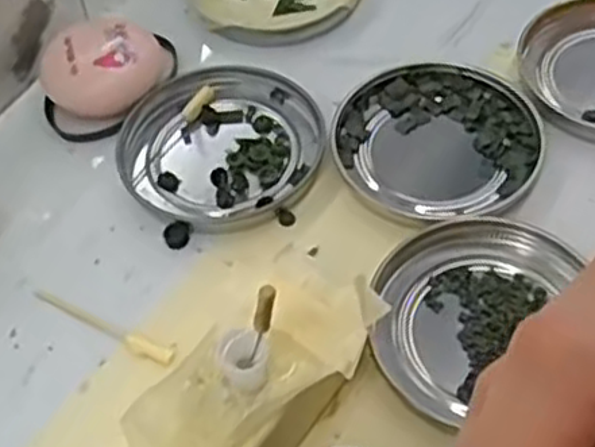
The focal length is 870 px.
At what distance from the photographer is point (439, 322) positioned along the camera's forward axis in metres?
0.297

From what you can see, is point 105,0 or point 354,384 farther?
point 105,0

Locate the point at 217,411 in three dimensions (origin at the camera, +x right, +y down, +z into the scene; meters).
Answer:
(-0.022, 0.053, 0.247)

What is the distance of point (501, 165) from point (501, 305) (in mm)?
64

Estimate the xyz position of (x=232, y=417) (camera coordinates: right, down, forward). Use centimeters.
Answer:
(-1.8, 5.4, 24.5)

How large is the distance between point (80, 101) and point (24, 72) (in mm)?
41

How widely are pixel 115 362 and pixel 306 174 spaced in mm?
102

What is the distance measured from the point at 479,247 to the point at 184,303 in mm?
106

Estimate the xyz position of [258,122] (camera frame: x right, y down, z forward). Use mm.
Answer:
(-16, -41, 354)

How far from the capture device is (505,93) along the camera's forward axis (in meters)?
0.349

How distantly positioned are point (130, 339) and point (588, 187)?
0.175 m

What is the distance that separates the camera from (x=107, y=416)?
284 mm

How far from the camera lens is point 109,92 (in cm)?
35.1

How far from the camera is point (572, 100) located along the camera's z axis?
352 millimetres

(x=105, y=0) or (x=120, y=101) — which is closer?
(x=120, y=101)

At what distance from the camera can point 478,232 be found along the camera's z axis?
12.12 inches

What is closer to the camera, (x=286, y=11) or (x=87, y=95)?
(x=87, y=95)

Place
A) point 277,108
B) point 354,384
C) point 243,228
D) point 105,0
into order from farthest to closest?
point 105,0
point 277,108
point 243,228
point 354,384

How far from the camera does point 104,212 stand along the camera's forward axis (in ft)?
1.092

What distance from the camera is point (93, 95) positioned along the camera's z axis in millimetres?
350

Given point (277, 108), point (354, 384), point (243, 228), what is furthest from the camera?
point (277, 108)

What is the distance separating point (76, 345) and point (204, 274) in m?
0.050

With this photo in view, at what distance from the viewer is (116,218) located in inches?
13.03
